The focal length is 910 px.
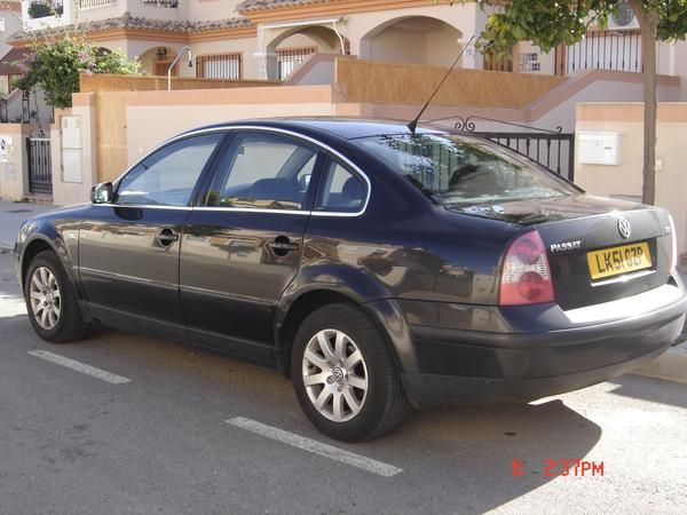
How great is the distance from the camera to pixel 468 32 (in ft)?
58.6

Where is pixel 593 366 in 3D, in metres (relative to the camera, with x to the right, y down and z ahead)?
(1.19, 0.52, 4.33)

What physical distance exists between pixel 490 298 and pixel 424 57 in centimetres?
1836

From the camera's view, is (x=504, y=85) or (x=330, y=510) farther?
(x=504, y=85)

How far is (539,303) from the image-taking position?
4211mm

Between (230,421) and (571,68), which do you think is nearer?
(230,421)

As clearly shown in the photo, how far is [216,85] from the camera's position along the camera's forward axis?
17.6m

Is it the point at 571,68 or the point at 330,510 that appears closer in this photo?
the point at 330,510

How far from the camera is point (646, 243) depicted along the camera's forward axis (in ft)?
15.8

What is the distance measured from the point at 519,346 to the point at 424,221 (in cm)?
78

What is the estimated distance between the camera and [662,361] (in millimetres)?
6090

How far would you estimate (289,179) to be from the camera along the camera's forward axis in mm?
5160

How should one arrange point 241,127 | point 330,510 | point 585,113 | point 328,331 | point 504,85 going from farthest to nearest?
point 504,85, point 585,113, point 241,127, point 328,331, point 330,510

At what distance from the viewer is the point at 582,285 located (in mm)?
4371

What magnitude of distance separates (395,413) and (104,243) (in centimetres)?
260

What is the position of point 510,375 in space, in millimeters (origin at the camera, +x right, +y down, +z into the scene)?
(768, 546, 4188)

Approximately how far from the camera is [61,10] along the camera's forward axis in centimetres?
2827

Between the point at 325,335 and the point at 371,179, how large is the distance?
0.85 metres

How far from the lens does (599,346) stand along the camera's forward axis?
4.32 metres

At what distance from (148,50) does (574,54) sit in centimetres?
1351

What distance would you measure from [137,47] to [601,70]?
14.7 meters

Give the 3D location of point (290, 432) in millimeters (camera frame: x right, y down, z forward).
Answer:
(-291, 955, 4969)

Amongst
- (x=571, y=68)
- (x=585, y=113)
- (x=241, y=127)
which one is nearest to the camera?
(x=241, y=127)
